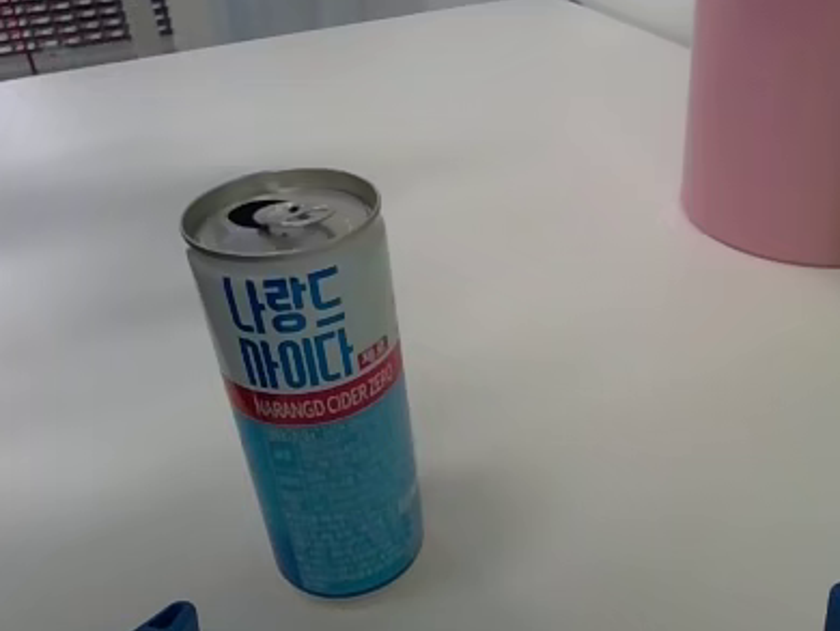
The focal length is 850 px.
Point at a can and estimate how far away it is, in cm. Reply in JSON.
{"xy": [300, 302], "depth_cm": 20.8}
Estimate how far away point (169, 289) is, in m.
0.446
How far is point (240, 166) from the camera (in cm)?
57.7
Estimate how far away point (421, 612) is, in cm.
27.6
